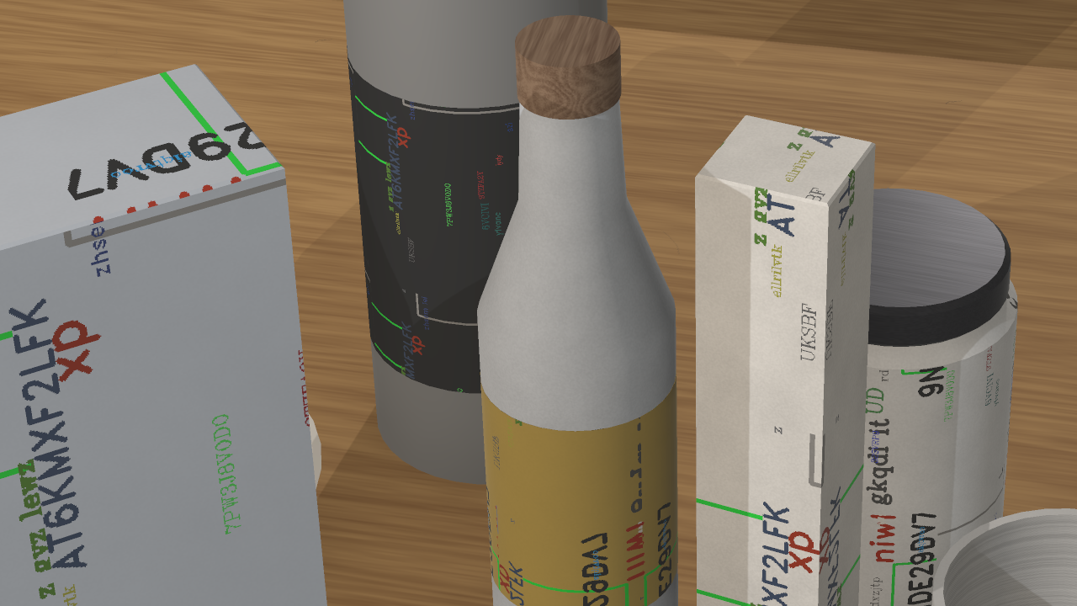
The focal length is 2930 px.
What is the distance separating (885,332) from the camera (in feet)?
2.98

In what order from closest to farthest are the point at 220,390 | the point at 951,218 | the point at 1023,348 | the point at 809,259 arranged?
1. the point at 220,390
2. the point at 809,259
3. the point at 951,218
4. the point at 1023,348

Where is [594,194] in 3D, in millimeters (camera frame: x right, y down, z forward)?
(16, -31, 845)

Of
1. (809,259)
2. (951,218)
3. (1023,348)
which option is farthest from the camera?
(1023,348)

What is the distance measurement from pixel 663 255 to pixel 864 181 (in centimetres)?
31.5

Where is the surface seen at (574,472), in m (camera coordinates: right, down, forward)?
(0.011, 0.051, 0.882)

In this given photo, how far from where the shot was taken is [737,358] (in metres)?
0.86

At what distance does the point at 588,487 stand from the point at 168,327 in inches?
9.37

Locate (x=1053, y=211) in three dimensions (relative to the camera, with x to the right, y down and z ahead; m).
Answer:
(0.206, -0.037, 1.173)

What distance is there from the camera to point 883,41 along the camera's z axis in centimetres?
129.0

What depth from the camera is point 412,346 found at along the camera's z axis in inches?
40.01

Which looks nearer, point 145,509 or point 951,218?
point 145,509

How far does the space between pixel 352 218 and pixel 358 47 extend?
228 mm

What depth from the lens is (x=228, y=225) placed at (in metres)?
0.67

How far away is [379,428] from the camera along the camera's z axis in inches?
42.04

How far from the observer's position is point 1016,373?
1084 millimetres

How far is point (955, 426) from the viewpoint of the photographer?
929 mm

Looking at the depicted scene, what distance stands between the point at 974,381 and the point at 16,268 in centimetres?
37.5

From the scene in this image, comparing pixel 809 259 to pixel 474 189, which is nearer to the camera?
pixel 809 259

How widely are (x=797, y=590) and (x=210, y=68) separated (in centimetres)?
48.8

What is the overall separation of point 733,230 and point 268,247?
0.20 metres

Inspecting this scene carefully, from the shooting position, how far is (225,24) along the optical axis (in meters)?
1.32
